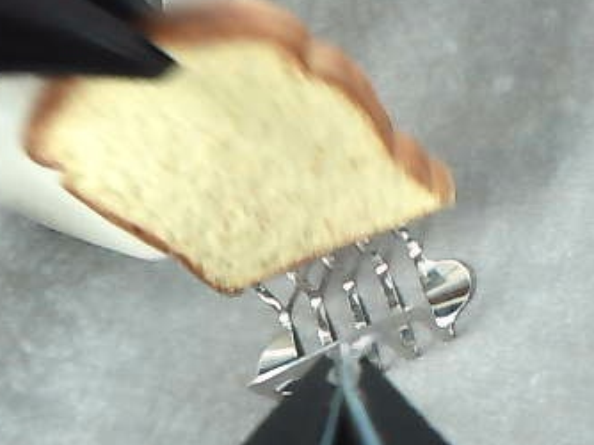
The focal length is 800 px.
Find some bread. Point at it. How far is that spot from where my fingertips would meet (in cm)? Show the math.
Where the fingertips would meet: at (356, 369), depth ≈ 13.4 cm
Bread: at (255, 159), depth ≈ 25.4 cm
Forward = object depth - fingertip depth = 25.4 - 13.4 = 12.0 cm
Right of the fingertips ≈ -3.2 cm
Down from the fingertips ≈ -4.4 cm
Total distance = sqrt(forward^2 + right^2 + down^2) = sqrt(12.0^2 + (-3.2)^2 + (-4.4)^2) = 13.2 cm
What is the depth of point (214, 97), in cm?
23.8
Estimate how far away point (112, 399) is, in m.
0.43
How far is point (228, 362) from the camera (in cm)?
41.5
